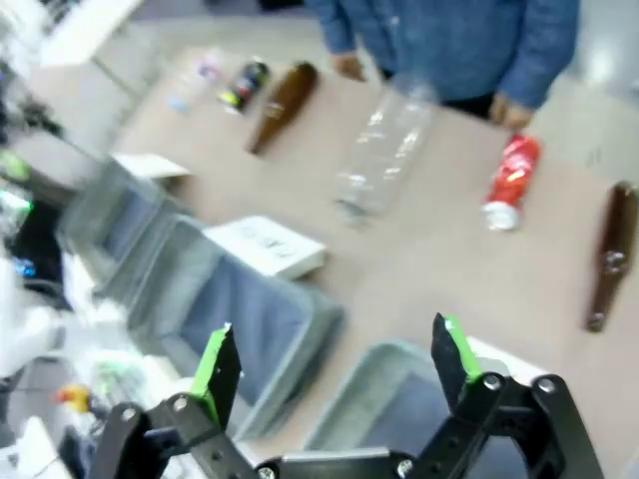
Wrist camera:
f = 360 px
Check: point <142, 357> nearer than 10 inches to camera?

no

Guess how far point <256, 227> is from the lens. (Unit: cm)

50.8

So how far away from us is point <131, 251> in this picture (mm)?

549

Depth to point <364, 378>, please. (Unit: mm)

396

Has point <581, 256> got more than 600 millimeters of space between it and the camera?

no

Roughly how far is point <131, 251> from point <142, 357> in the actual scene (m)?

0.178

